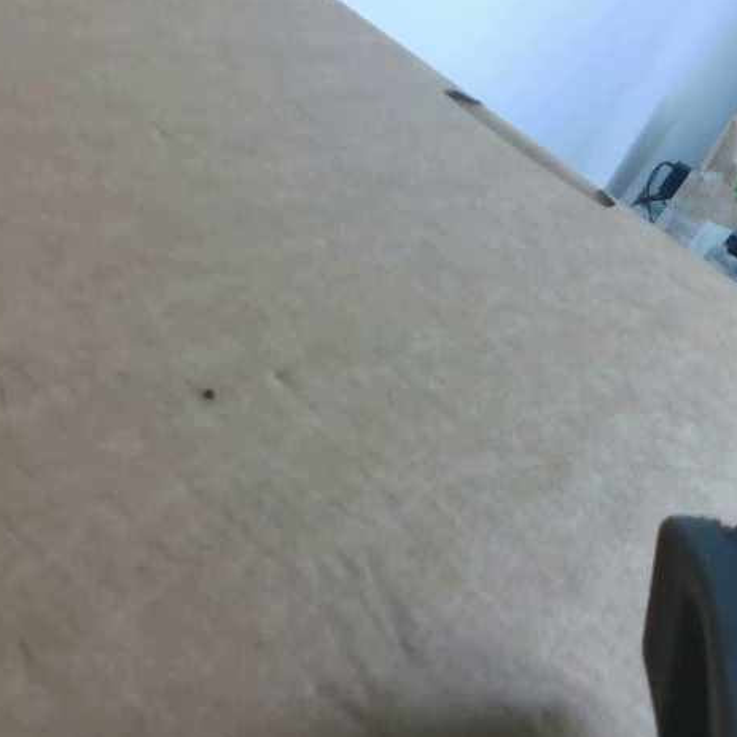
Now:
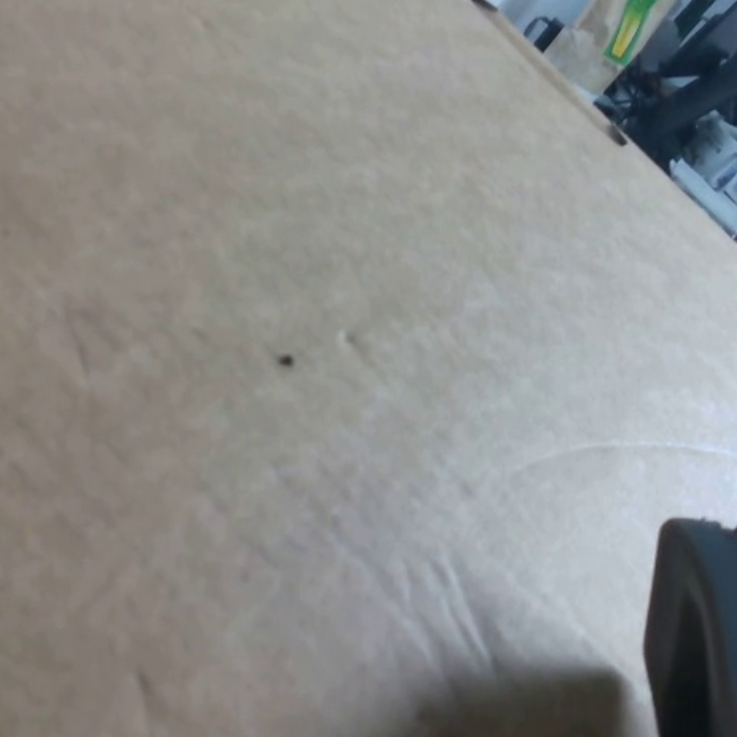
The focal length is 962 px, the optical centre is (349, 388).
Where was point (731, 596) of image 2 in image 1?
on the gripper
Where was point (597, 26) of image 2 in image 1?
[725, 165]
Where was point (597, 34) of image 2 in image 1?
[726, 173]
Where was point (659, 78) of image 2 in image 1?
out of view
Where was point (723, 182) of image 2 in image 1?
out of view
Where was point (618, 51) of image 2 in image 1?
out of view
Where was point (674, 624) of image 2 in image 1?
on the gripper
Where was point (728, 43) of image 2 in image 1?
out of view
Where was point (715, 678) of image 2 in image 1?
on the gripper
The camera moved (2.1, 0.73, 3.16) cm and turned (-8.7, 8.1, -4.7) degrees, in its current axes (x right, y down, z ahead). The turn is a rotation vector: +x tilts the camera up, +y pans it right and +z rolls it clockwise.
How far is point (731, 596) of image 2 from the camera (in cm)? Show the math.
Same point in image 1: it moves with the camera, so can't triangulate
Depth ≈ 9.4 cm
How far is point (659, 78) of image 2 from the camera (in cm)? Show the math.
Same point in image 1: out of view, so can't triangulate
Depth ≈ 131.4 cm
